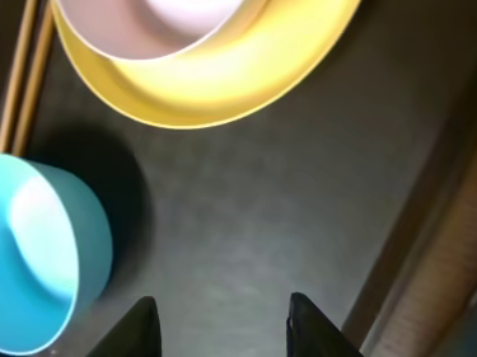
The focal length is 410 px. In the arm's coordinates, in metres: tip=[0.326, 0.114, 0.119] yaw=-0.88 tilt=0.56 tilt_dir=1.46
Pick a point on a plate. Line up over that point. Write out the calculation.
Plate: pixel (195, 90)
Spot straight below the gripper: (315, 239)
Error right in the image ≈ -0.066 m
Error up in the image ≈ 0.079 m
Image right, in the arm's axes = (cos(yaw), sin(yaw)) = (cos(-0.88), sin(-0.88)) = (0.637, -0.771)
Image up, in the arm's axes = (-sin(yaw), cos(yaw)) = (0.771, 0.637)
Move = error right * image right + error up * image up = -0.066 * (0.637, -0.771) + 0.079 * (0.771, 0.637) = (0.019, 0.101) m
New position = tip + move = (0.326, 0.114) + (0.019, 0.101) = (0.345, 0.215) m
Distance to move = sqrt(0.019^2 + 0.101^2) = 0.103 m
Lined up before the move (within 0.02 m)? 0.103 >= 0.02, so no
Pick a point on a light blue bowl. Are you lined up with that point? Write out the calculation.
Light blue bowl: pixel (22, 224)
Spot straight below the gripper: (315, 239)
Error right in the image ≈ -0.203 m
Error up in the image ≈ -0.005 m, ignoring height (the point only appears above the landing spot because of the viewpoint)
Image right, in the arm's axes = (cos(yaw), sin(yaw)) = (cos(-0.88), sin(-0.88)) = (0.637, -0.771)
Image up, in the arm's axes = (-sin(yaw), cos(yaw)) = (0.771, 0.637)
Move = error right * image right + error up * image up = -0.203 * (0.637, -0.771) + (-0.005) * (0.771, 0.637) = (-0.133, 0.153) m
New position = tip + move = (0.326, 0.114) + (-0.133, 0.153) = (0.193, 0.267) m
Distance to move = sqrt((-0.133)^2 + 0.153^2) = 0.203 m
Lined up (within 0.02 m)? 0.203 >= 0.02, so no
